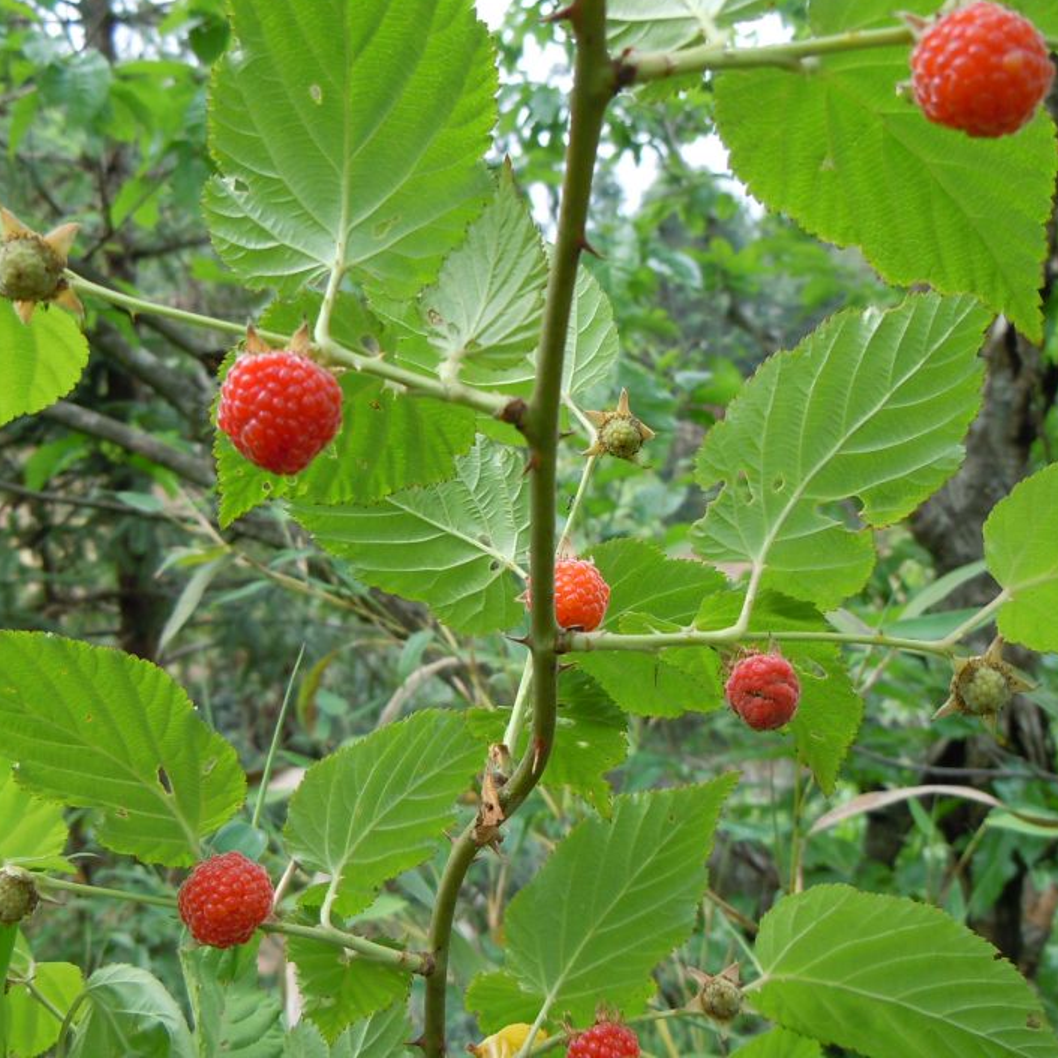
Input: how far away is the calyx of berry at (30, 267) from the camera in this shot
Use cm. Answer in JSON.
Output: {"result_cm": 15.2}
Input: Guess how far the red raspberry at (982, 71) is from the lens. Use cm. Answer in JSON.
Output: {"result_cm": 12.4}
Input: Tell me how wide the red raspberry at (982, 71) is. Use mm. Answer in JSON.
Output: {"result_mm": 13}
